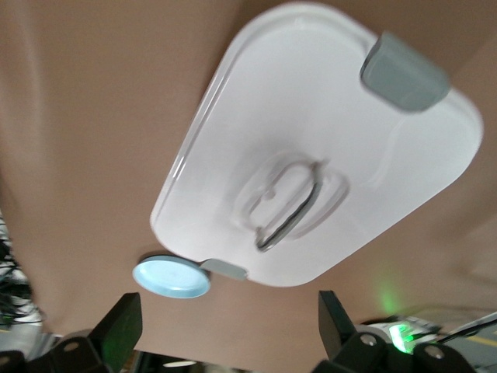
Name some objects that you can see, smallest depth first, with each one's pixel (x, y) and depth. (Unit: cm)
white plastic container: [286, 165], 28.1 cm
light blue round lid: [166, 276], 72.3 cm

